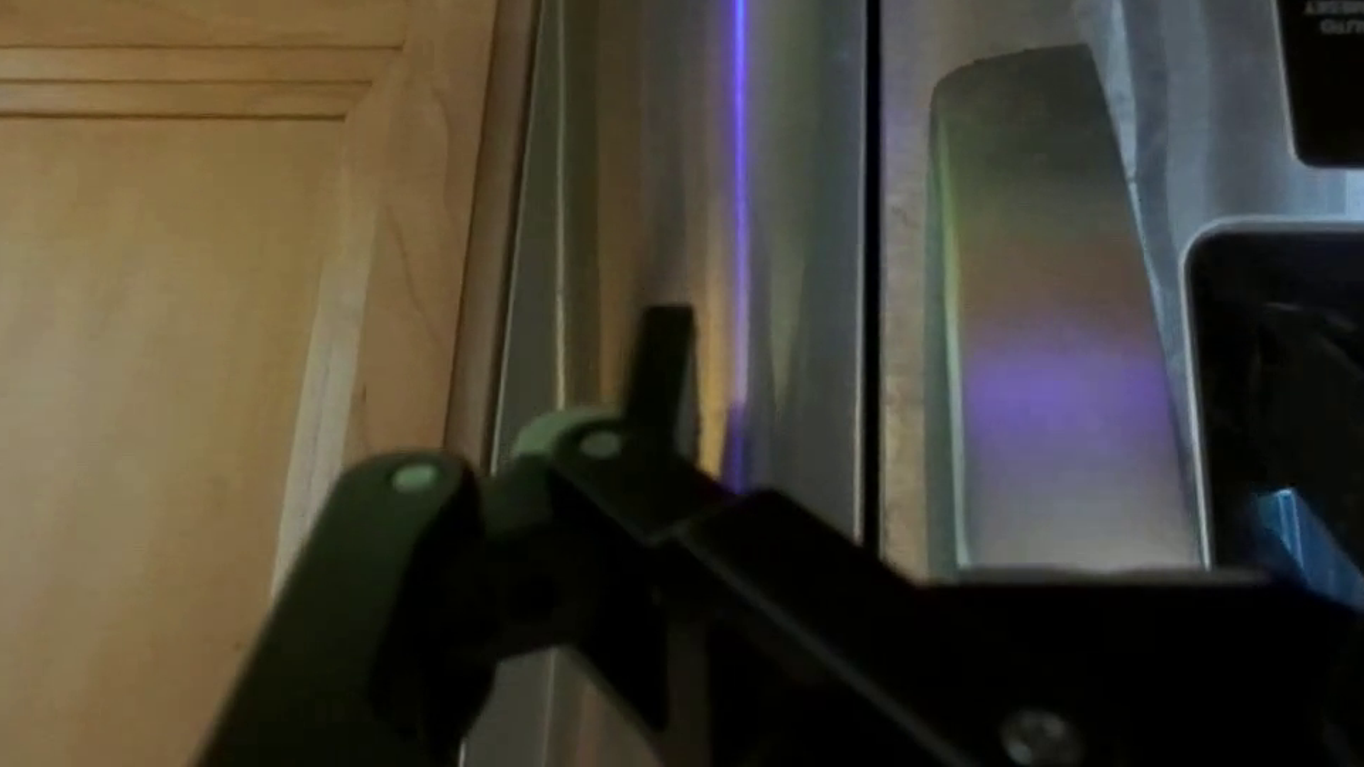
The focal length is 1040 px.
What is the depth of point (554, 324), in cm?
21.2
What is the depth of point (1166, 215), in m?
0.21
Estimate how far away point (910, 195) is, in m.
0.21
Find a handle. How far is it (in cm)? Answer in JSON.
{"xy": [1058, 313], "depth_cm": 19.8}
